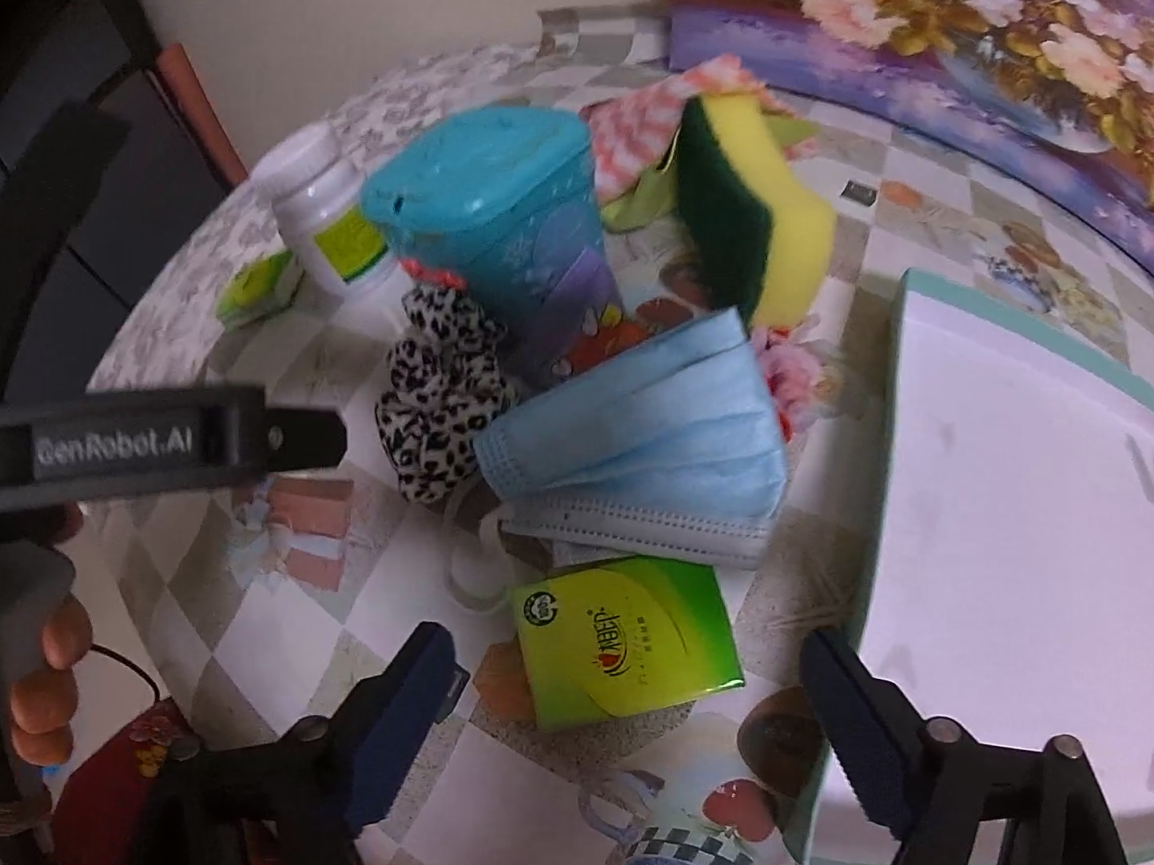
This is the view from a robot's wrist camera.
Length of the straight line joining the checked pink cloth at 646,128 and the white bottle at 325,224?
16.6 cm

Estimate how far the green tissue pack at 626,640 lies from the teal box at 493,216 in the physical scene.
14.1 cm

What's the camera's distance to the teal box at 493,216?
14.1 cm

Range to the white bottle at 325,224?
19.2 cm

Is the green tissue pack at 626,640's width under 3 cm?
No

